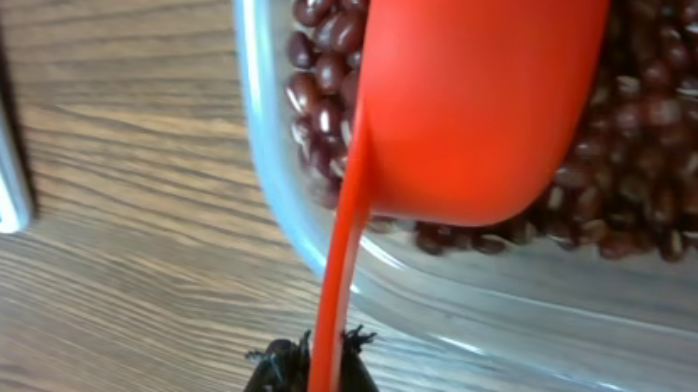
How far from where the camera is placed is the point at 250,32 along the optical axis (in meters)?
0.098

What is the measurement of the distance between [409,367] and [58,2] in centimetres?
19.9

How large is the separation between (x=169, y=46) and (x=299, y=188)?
0.120 m

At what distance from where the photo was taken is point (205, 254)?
0.226 metres

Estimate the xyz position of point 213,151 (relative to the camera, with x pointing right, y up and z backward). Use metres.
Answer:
(-0.051, 0.017, -0.206)

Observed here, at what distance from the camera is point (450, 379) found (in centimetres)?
19.6

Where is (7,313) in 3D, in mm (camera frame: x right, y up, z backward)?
(-195, -67, -307)

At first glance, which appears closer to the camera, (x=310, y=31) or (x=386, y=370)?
(x=310, y=31)

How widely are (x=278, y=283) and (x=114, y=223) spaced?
0.283 ft

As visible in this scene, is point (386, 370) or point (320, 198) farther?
point (386, 370)

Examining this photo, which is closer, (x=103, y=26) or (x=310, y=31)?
(x=310, y=31)

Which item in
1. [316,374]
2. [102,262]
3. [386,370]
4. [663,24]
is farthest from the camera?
[102,262]

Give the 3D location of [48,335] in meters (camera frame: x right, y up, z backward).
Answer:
(-0.165, -0.076, -0.296)

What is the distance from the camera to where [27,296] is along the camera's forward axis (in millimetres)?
293

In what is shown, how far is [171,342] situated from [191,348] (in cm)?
1.2

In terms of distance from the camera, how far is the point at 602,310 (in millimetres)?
165

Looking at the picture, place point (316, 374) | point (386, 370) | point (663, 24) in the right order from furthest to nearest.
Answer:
point (386, 370) > point (663, 24) > point (316, 374)

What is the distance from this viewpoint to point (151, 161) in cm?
22.2

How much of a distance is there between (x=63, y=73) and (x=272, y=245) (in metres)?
0.118

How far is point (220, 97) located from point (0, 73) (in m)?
0.125

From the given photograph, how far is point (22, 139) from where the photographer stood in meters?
0.252

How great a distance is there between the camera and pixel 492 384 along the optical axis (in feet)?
0.621

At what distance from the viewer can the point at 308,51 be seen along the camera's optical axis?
10.3cm
